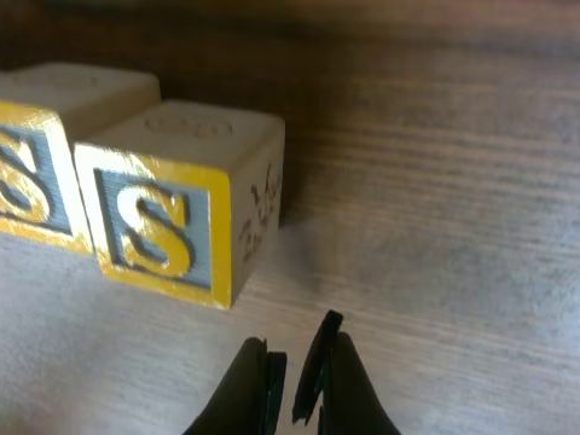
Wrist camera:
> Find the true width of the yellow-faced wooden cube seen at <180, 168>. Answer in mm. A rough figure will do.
41
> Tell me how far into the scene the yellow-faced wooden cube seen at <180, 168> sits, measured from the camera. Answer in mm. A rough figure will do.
65
